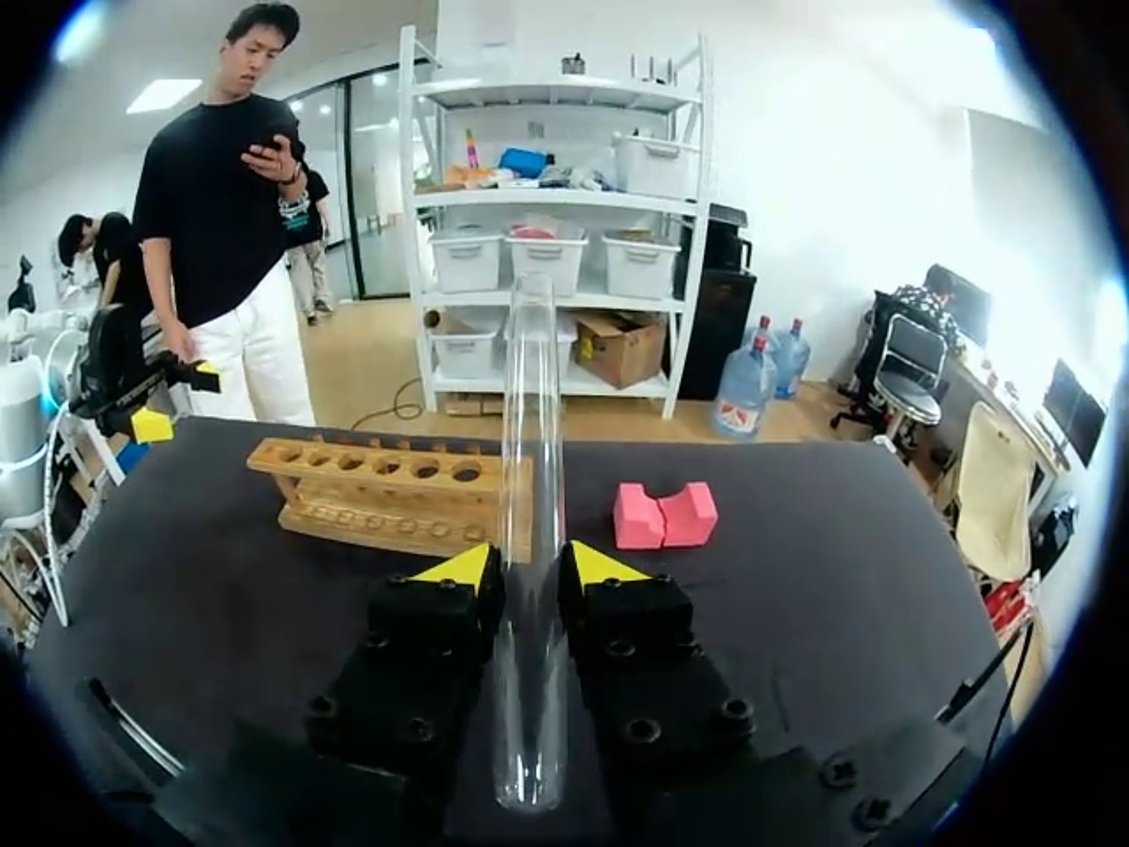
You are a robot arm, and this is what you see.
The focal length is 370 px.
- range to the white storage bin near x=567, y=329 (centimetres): 159.3
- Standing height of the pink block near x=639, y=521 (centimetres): 3.7
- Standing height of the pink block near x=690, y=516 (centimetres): 3.9
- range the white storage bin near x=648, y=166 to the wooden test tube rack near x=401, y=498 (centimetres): 136.8
